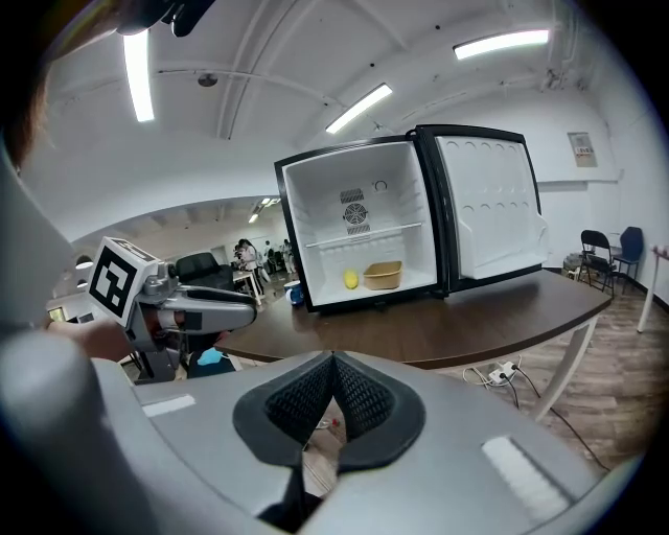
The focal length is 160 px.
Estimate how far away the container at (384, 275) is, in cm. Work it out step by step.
True size ≈ 10.6 cm
Opposite edges: (364, 275), (400, 275)
Size in pixels = 400 - 364 = 36 px
Distance from the camera = focal length * true size / size in pixels = 160 * 10.6 / 36 = 47.1 cm
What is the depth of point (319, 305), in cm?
47.1
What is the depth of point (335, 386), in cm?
9.5
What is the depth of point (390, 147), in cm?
38.2
